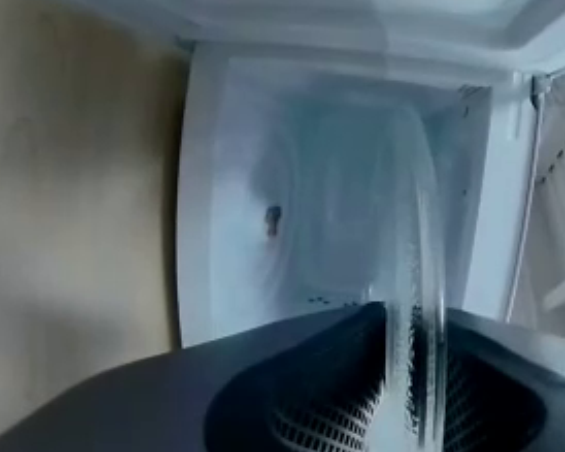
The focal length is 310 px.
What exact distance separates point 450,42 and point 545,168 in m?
3.946

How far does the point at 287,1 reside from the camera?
0.121 m

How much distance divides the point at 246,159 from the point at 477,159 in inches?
7.49

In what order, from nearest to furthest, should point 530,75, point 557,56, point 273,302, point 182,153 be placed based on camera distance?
1. point 557,56
2. point 530,75
3. point 182,153
4. point 273,302

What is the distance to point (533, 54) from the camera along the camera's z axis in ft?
0.313

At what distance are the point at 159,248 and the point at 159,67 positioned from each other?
0.435 feet

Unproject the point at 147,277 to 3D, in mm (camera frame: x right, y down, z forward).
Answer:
(-101, 40, 247)

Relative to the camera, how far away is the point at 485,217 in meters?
0.164

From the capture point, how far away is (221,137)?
0.716 feet

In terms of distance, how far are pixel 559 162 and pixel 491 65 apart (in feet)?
12.461

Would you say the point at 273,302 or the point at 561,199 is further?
the point at 561,199

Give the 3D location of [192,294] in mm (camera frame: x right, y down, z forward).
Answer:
(-67, 51, 248)

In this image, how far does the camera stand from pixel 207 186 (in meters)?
0.224

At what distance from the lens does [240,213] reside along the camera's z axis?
0.289m

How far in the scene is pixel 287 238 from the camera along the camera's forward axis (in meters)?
0.400

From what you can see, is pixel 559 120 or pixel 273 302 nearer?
pixel 273 302

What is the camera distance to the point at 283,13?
13.4cm

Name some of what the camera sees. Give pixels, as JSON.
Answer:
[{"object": "plate", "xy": [413, 289]}]
